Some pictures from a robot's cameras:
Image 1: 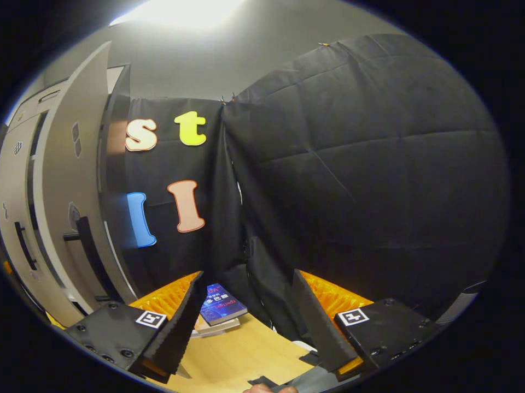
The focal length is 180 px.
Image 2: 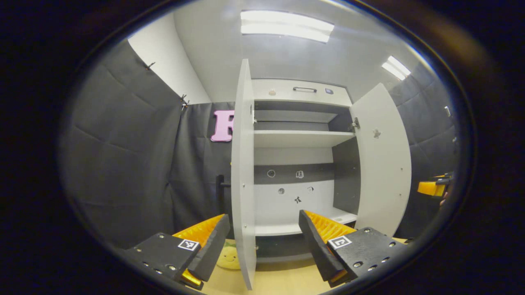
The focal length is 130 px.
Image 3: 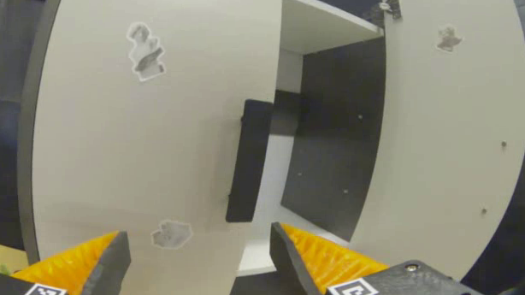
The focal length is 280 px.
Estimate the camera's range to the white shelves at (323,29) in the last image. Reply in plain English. Measured from the camera, the white shelves at (323,29) in the last image is 472 mm away.
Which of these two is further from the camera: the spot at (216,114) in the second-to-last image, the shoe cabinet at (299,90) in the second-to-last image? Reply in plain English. Given the spot at (216,114) in the second-to-last image and the shoe cabinet at (299,90) in the second-to-last image, the farther one from the lens is the spot at (216,114) in the second-to-last image.
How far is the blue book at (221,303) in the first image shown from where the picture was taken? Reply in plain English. The blue book at (221,303) in the first image shown is at a depth of 570 mm.
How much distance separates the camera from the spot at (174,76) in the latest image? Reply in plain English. The camera is separated from the spot at (174,76) in the latest image by 260 mm.
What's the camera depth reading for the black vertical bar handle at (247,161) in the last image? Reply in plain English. The black vertical bar handle at (247,161) in the last image has a depth from the camera of 280 mm.
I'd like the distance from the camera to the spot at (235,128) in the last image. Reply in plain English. The picture puts the spot at (235,128) in the last image at a depth of 304 mm.
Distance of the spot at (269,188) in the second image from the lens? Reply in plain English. Looking through the camera, the spot at (269,188) in the second image is about 618 mm away.
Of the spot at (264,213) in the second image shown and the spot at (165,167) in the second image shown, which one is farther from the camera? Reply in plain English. Of the two, the spot at (165,167) in the second image shown and the spot at (264,213) in the second image shown, the farther is the spot at (165,167) in the second image shown.
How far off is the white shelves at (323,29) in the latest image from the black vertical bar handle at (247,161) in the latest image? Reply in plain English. The actual distance between the black vertical bar handle at (247,161) in the latest image and the white shelves at (323,29) in the latest image is close to 355 mm.
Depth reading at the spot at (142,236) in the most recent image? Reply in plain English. The camera's distance to the spot at (142,236) in the most recent image comes out to 278 mm.
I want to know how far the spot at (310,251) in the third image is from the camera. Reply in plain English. The estimated depth of the spot at (310,251) in the third image from the camera is 130 mm.
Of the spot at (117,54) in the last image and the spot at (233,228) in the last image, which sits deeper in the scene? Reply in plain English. When the spot at (117,54) in the last image and the spot at (233,228) in the last image are compared by camera distance, the farther is the spot at (233,228) in the last image.
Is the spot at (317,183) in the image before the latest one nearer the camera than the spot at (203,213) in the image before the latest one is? yes
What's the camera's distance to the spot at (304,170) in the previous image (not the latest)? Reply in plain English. From where the picture was taken, the spot at (304,170) in the previous image (not the latest) is about 624 mm away.
